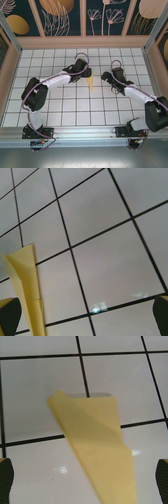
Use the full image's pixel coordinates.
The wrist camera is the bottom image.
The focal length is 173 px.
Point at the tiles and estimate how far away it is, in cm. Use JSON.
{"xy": [39, 389], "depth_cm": 20.1}
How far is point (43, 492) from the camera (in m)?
0.174
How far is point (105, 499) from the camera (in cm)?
18.4
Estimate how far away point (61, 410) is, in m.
0.200
